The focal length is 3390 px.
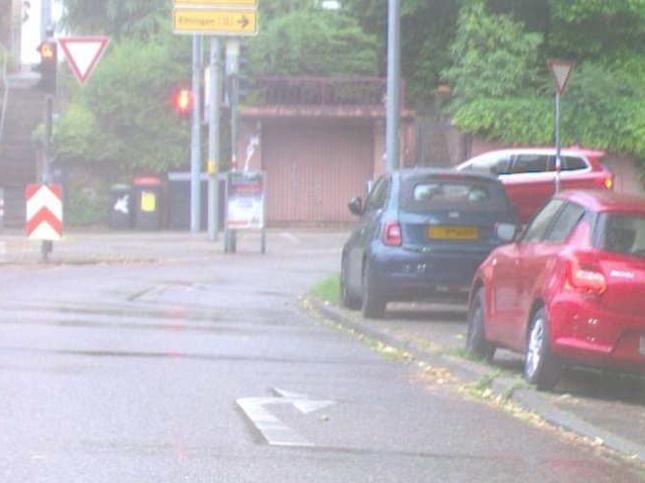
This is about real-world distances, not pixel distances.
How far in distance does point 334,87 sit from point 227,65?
15.8ft

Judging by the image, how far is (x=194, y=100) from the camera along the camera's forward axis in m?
71.0

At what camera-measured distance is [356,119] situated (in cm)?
7003

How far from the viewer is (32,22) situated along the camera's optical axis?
7793cm

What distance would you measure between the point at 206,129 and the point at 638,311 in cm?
4727

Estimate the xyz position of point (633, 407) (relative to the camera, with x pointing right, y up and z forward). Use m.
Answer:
(2.21, -1.17, 24.08)

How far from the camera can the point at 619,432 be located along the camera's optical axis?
20958mm

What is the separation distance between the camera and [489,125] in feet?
231

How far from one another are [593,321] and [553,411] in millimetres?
1332

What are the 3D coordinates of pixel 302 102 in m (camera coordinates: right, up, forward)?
(-0.43, 2.96, 72.76)

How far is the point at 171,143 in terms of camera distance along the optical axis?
7055 cm

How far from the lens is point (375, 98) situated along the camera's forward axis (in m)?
72.5

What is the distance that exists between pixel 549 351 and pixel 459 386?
841mm

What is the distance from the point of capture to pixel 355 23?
238 feet

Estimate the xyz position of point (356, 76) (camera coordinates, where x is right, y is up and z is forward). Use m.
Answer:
(0.72, 3.50, 72.43)

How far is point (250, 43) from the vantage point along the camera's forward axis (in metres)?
69.8
